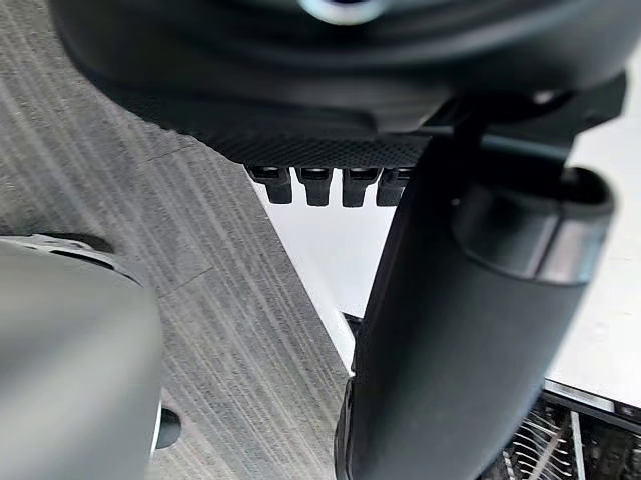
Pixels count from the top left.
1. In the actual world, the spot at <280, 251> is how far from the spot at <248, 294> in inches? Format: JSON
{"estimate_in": 4.5}
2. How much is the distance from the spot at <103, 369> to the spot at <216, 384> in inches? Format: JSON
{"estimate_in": 18.3}
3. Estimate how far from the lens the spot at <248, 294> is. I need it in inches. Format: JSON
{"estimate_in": 24.4}
